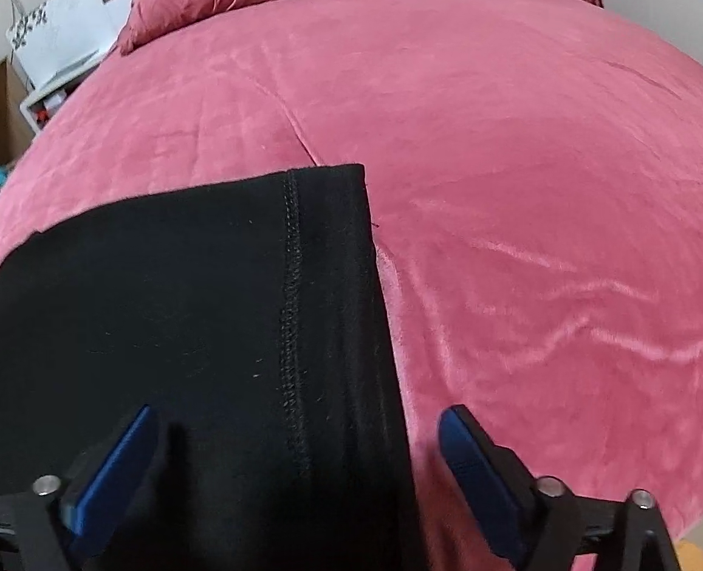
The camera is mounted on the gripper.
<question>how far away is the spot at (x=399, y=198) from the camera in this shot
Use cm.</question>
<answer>Maybe 26.9 centimeters.</answer>
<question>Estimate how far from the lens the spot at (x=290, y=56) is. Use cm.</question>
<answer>Its depth is about 48.7 centimeters.</answer>
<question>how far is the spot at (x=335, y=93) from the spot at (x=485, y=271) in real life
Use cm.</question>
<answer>Roughly 27.6 centimeters in a straight line.</answer>
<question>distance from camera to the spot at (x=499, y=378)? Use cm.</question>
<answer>About 18.7 centimeters from the camera.</answer>
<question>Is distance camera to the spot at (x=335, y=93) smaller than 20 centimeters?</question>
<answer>no</answer>
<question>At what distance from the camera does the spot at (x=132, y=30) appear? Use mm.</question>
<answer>834 millimeters.</answer>
